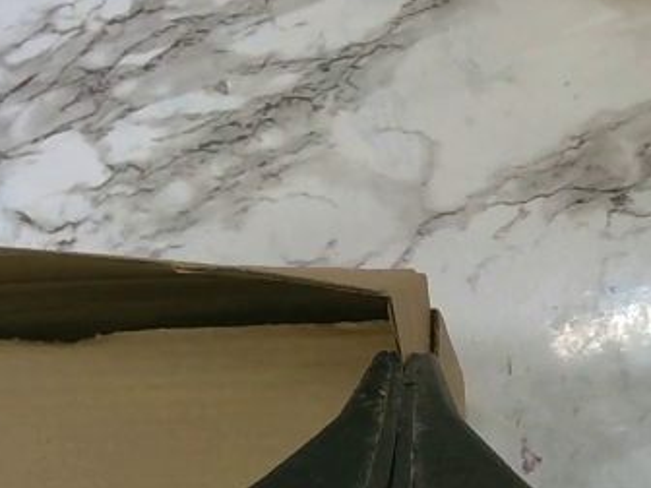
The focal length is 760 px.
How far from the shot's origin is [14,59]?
0.339m

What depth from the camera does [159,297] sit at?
0.186 metres

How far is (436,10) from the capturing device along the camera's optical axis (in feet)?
0.978

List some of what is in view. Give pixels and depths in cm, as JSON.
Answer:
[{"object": "paper box", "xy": [68, 411], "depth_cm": 19.8}]

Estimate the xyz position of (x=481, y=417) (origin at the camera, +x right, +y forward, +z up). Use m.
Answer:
(0.052, 0.249, -0.058)

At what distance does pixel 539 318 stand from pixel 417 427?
16.1 cm

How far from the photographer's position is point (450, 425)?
0.104m

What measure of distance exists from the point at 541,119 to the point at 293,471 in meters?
0.214

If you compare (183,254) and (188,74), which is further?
(188,74)

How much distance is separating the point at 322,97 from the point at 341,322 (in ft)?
0.445

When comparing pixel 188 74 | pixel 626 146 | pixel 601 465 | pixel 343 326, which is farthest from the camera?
pixel 188 74

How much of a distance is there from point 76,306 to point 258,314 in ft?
0.145

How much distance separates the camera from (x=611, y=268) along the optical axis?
25.2 cm

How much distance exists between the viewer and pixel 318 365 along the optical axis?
0.611 ft

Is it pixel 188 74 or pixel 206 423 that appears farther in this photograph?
pixel 188 74

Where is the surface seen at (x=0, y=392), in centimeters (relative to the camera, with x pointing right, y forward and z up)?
(-8.1, 20.3, -3.8)

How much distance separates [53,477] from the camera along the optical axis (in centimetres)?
19.3

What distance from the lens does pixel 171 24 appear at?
1.069 feet
